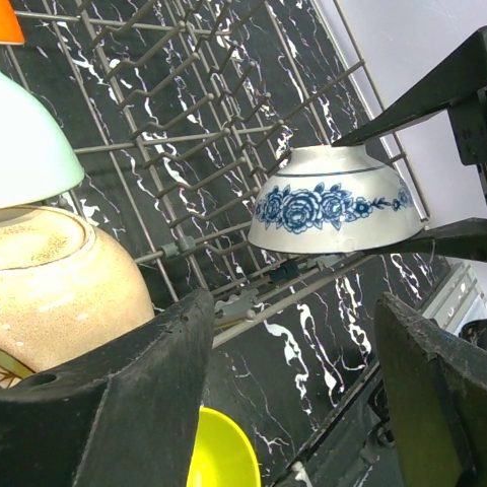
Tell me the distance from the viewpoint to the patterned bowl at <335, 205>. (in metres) about 0.251 metres
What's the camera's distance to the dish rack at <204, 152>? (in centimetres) about 44.1 centimetres
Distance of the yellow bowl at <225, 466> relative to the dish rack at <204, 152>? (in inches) about 11.3 inches
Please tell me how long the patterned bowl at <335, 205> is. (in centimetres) about 9.7 centimetres
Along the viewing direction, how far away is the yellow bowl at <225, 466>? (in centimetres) about 32.5 centimetres
